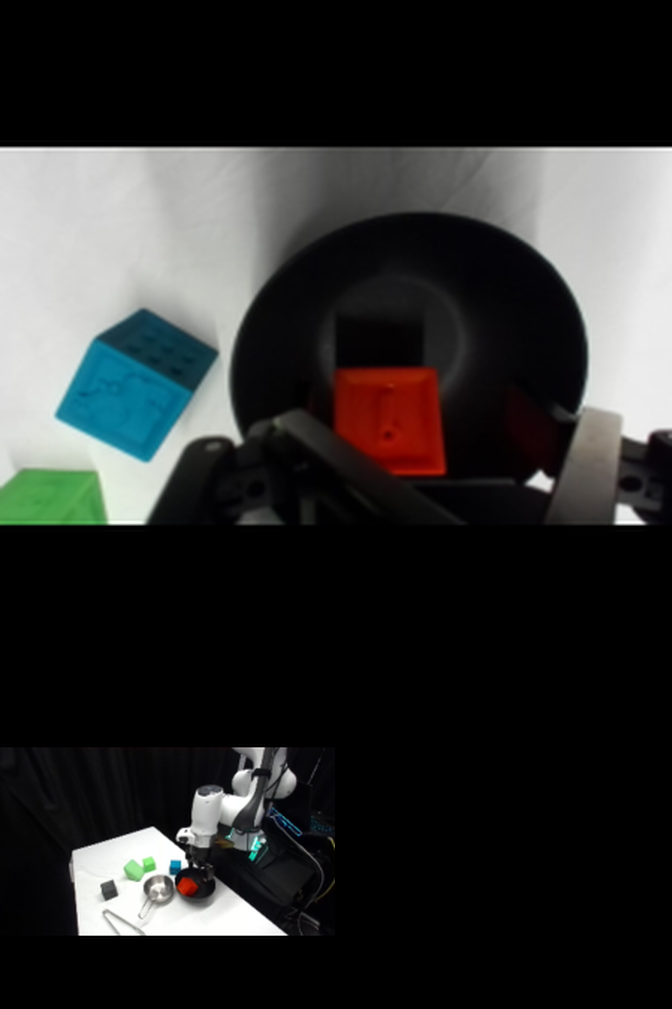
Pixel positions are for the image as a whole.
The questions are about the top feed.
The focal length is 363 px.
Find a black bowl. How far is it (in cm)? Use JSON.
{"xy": [511, 286], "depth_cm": 18.8}
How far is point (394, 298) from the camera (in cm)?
22.2
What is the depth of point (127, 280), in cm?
22.1
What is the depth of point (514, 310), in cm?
19.9
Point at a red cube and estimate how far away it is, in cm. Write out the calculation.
Pixel: (388, 422)
Edges: (334, 422), (439, 422)
Span in the image = 439 − 334 = 105 px
True span ≈ 5.4 cm
Distance from the camera = focal length × true span / span in the image = 363 × 5.4 / 105 = 18.7 cm
